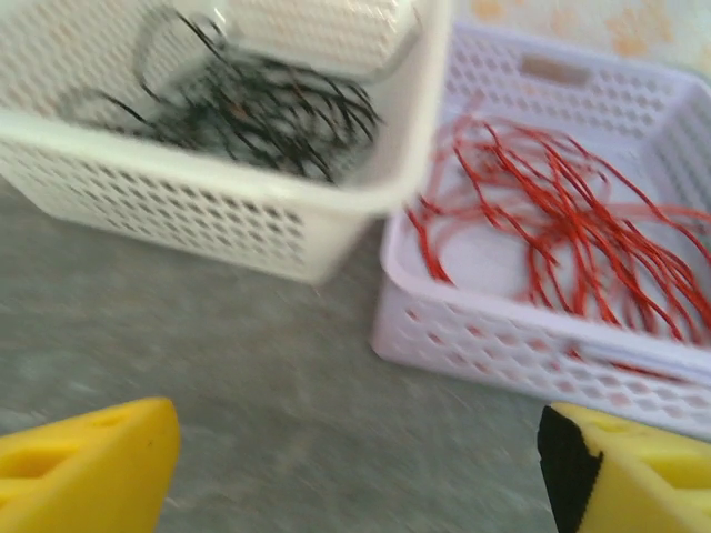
Operator: Quick one: the white basket at (201, 211) nearer the lens than the surface at (79, 257)?
Robot: Yes
Operator: Which is the more distant of the surface at (152, 64) and the surface at (367, 456)? Reply in plain English.
Robot: Given the surface at (152, 64) and the surface at (367, 456), the farther one from the lens is the surface at (152, 64).
Operator: How far away from the viewer does the lilac basket at (501, 344) sit in mm? Reply in plain English.
Robot: By my estimate, the lilac basket at (501, 344) is 206mm from the camera.
Operator: camera to the surface at (404, 253) distance pls
Measure in mm. Reply in plain English.
Robot: In camera coordinates, the surface at (404, 253) has a depth of 303mm.
Operator: what depth is the surface at (463, 419) at
Measure in mm. Reply in plain English.
Robot: In camera coordinates, the surface at (463, 419) has a depth of 234mm.
Operator: Does the gap between the lens and the surface at (506, 190) exceed 200mm?
Robot: Yes
Operator: Estimate depth: the surface at (457, 262). Measure in mm. Reply in plain English.
Robot: From where the picture was taken, the surface at (457, 262) is about 305mm away.
